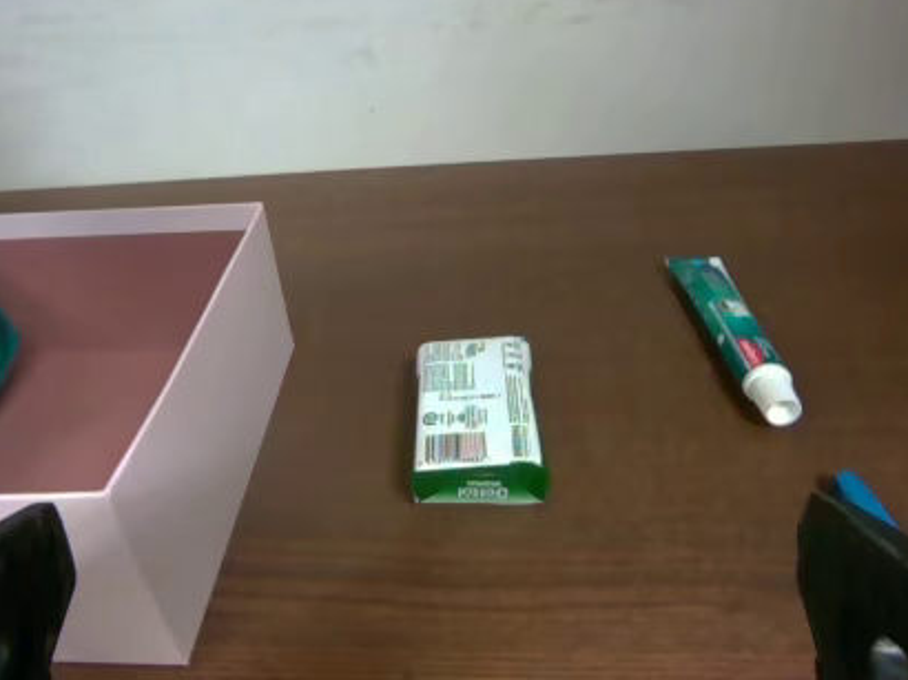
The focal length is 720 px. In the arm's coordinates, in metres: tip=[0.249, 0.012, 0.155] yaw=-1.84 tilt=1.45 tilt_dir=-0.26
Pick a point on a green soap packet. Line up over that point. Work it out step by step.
Green soap packet: pixel (477, 466)
Spot straight below the gripper: below the image
Error right in the image ~ 0.013 m
Error up in the image ~ 0.146 m
Image right, in the arm's axes = (cos(yaw), sin(yaw)) = (cos(-1.84), sin(-1.84)) = (-0.266, -0.964)
Image up, in the arm's axes = (-sin(yaw), cos(yaw)) = (0.964, -0.266)
Move = error right * image right + error up * image up = 0.013 * (-0.266, -0.964) + 0.146 * (0.964, -0.266) = (0.137, -0.051) m
Target = tip + move = (0.249, 0.012) + (0.137, -0.051) = (0.386, -0.039) m
Distance to move = sqrt(0.137**2 + (-0.051)**2) = 0.146 m
Lined up to begin with (within 0.02 m)? 0.146 >= 0.02, so no
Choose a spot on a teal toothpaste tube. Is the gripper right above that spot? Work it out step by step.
Teal toothpaste tube: pixel (754, 362)
Spot straight below the gripper: below the image
Error right in the image ~ 0.148 m
Error up in the image ~ 0.208 m
Image right, in the arm's axes = (cos(yaw), sin(yaw)) = (cos(-1.84), sin(-1.84)) = (-0.266, -0.964)
Image up, in the arm's axes = (-sin(yaw), cos(yaw)) = (0.964, -0.266)
Move = error right * image right + error up * image up = 0.148 * (-0.266, -0.964) + 0.208 * (0.964, -0.266) = (0.161, -0.198) m
Target = tip + move = (0.249, 0.012) + (0.161, -0.198) = (0.410, -0.186) m
Distance to move = sqrt(0.161**2 + (-0.198)**2) = 0.255 m
Lined up (within 0.02 m)? 0.255 >= 0.02, so no
